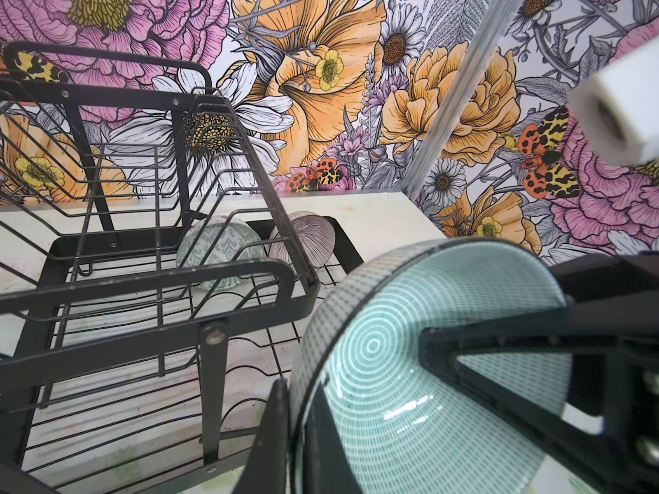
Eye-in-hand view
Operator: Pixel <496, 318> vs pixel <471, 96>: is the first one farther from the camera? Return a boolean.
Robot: False
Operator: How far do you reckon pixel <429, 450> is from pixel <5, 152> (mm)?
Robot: About 647 millimeters
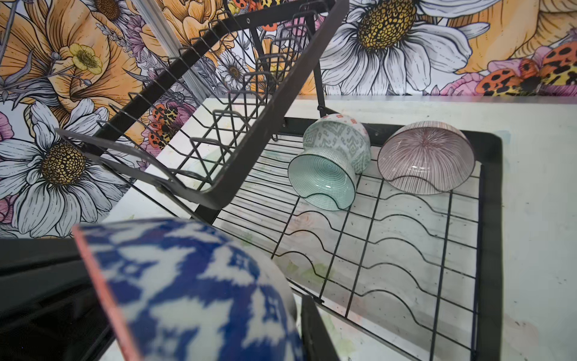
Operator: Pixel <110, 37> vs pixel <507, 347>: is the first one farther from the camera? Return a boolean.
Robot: True
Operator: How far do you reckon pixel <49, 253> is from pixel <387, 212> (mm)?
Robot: About 350 millimeters
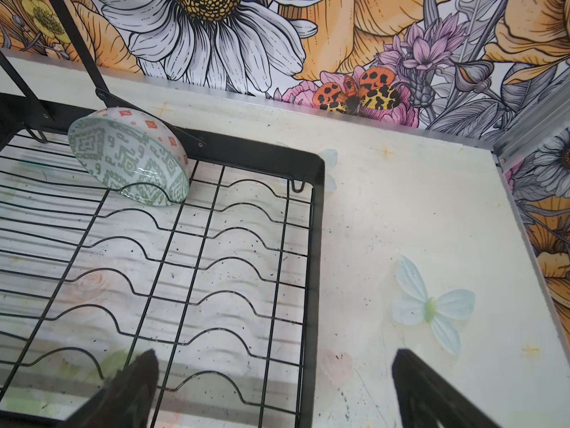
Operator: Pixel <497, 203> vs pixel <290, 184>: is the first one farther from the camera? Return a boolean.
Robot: True
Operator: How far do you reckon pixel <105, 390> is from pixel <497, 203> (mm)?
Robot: About 516 millimeters
